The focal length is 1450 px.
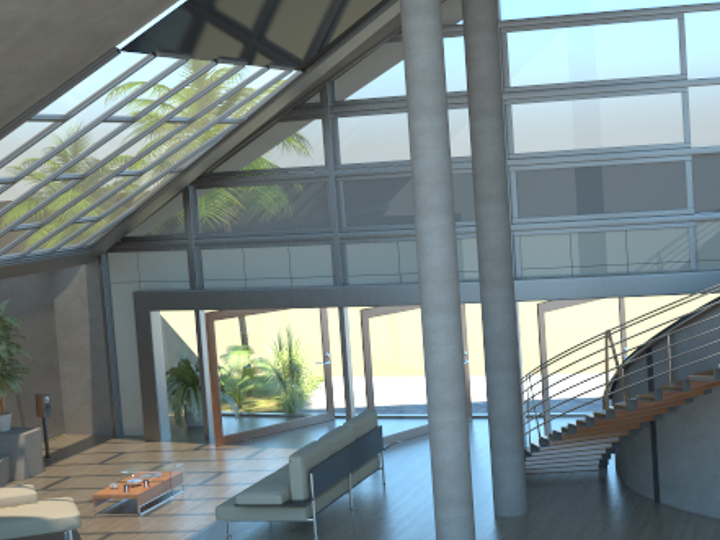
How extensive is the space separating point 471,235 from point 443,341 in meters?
6.49

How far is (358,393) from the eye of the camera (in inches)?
976

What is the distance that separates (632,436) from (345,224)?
5.87 m

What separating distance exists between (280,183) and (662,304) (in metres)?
17.1

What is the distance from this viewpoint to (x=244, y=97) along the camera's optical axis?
1859 centimetres

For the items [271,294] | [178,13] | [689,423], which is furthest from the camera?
[271,294]

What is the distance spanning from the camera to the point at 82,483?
1943cm

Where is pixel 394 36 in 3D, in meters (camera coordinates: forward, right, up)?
(19.94, 0.48, 3.21)

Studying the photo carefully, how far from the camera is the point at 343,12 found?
17.4 m

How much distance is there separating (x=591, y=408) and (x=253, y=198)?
572 cm

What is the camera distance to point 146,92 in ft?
52.7

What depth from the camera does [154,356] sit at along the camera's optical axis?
2194 cm

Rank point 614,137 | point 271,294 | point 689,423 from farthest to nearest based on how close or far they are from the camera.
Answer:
point 271,294, point 614,137, point 689,423

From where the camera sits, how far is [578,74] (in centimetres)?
1920

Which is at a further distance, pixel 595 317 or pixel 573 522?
pixel 595 317

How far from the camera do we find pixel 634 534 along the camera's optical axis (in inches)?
580

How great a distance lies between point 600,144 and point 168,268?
22.5 feet

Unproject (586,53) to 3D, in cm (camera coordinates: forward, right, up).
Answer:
(1914, 302, 289)

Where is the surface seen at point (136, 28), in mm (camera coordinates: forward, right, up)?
(14090, -2135, 2316)

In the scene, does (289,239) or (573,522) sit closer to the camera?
(573,522)

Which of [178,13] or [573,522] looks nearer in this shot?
[178,13]

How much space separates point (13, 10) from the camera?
12066 mm

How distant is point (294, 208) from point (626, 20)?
5.41 meters
